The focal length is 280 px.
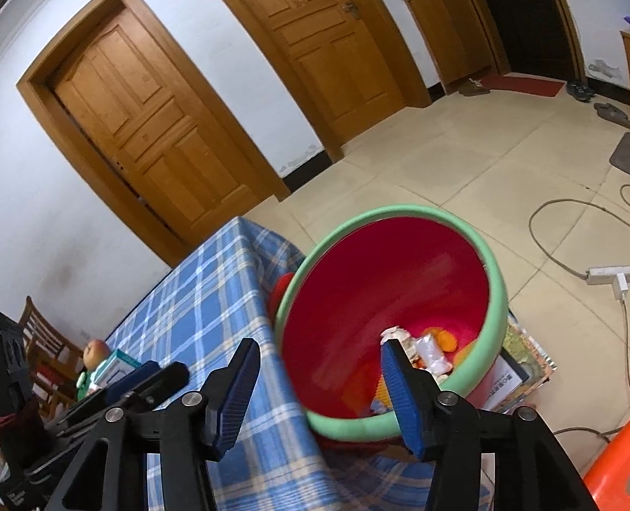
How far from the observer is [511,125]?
3.817ft

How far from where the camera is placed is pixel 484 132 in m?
1.243

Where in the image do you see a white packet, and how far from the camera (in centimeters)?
[429,350], 38.2 centimeters

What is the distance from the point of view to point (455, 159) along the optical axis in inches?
47.49

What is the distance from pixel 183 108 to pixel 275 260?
1622 mm

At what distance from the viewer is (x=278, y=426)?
17.8 centimetres

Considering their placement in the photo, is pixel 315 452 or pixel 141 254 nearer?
pixel 315 452

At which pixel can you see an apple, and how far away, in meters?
(95, 351), 0.396 meters

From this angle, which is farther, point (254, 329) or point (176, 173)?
point (176, 173)

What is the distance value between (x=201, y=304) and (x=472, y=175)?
3.900 feet

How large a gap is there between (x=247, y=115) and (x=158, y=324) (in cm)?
147.2

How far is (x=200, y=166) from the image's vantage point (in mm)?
1771

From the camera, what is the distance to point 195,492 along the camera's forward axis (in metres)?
0.040

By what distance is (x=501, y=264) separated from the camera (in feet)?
2.389

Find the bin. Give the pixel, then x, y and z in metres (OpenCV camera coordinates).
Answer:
[393,211], at (0.087, -0.050, 0.302)

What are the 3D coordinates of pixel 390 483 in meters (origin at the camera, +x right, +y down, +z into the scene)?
(0.074, 0.226, 0.202)

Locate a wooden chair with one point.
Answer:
(40,338)

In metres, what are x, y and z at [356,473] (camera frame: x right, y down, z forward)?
(0.040, 0.219, 0.216)

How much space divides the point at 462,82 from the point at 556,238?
6.098ft

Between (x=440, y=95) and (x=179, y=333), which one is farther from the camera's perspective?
(x=440, y=95)

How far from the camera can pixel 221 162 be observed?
1793 millimetres

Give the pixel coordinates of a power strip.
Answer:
(609,275)
